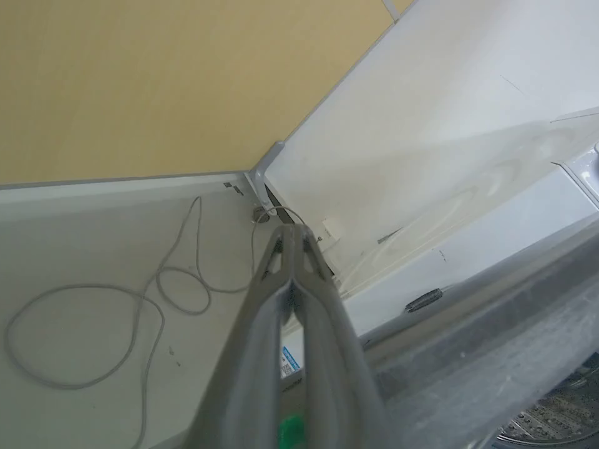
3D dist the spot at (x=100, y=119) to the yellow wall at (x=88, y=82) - 97 mm
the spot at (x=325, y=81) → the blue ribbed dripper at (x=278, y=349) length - no blue ribbed dripper in view
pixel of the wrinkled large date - not in frame
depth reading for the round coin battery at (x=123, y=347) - round coin battery not found
